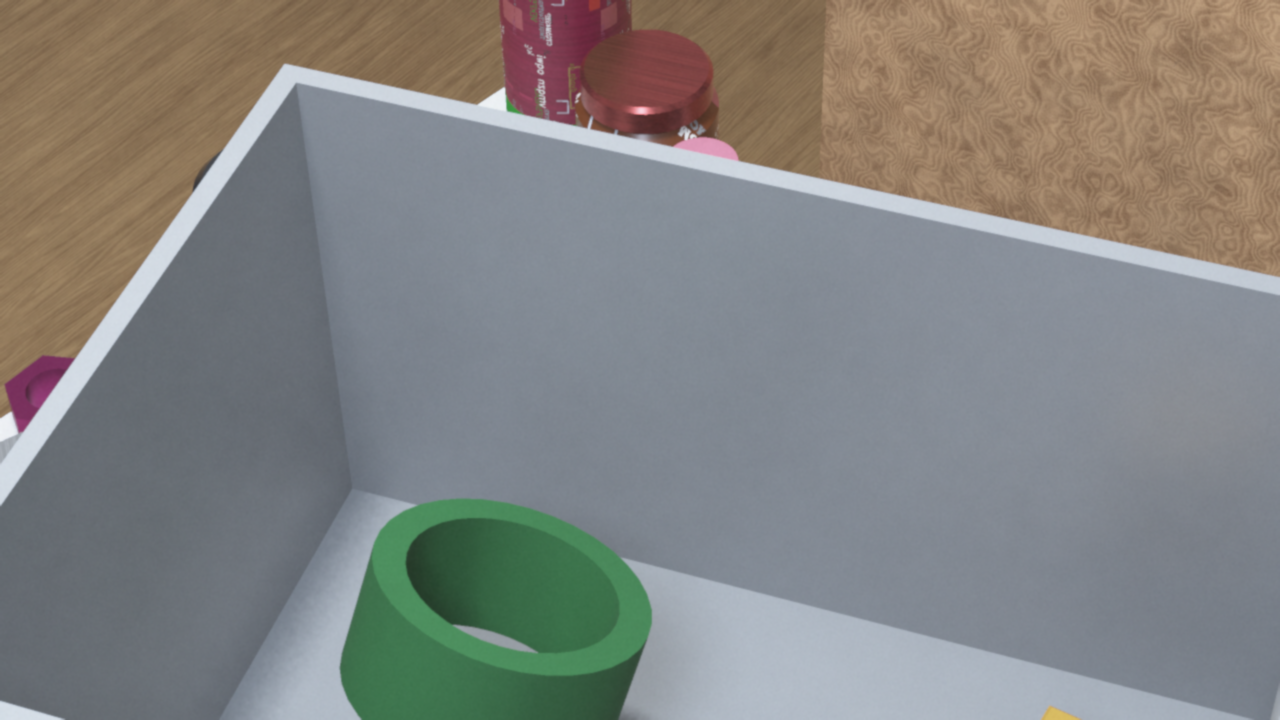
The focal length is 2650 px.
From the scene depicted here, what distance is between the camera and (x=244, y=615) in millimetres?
1023

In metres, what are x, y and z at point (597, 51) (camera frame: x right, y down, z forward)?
(-0.019, -0.135, 1.156)

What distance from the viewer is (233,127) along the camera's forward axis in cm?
250.5

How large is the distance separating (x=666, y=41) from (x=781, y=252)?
25.5 centimetres

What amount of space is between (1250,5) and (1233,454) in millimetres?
459

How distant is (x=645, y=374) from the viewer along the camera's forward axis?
0.997 meters

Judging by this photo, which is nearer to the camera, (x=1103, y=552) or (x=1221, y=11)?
(x=1103, y=552)

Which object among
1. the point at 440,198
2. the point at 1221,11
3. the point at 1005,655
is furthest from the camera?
the point at 1221,11

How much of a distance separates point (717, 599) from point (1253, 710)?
21.3cm

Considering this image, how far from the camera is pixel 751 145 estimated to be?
8.115ft

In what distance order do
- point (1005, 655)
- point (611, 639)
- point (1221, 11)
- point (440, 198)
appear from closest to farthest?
1. point (611, 639)
2. point (440, 198)
3. point (1005, 655)
4. point (1221, 11)

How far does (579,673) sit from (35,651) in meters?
0.177

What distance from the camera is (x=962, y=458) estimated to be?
970 mm

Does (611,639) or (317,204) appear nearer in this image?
(611,639)

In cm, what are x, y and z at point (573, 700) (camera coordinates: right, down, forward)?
(-2.2, 11.3, 87.8)

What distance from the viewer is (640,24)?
8.552 feet

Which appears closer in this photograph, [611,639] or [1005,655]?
[611,639]

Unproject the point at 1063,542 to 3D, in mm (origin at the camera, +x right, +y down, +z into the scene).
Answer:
(157, 68, 982)

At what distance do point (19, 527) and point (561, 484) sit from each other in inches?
11.18

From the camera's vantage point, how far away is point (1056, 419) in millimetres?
940

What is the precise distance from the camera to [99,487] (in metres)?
0.874

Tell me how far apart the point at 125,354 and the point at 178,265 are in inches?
1.60

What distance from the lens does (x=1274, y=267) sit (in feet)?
4.632
